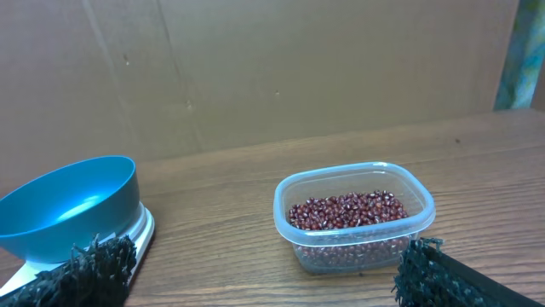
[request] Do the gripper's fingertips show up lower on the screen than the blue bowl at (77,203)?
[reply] Yes.
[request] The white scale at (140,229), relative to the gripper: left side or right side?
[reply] Left.
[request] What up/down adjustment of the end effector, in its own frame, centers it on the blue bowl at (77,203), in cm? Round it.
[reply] Move 17 cm down.
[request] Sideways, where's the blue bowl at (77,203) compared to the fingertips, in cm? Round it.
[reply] Probably 29 cm left.
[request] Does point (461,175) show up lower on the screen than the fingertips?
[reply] No.
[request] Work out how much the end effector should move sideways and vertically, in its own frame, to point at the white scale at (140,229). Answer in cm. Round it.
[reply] Shift 18 cm left and 18 cm down.
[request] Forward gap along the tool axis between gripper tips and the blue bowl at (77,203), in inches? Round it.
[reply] 11 in forward.
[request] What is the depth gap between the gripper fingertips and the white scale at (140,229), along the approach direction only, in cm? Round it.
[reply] 22 cm along the approach axis.
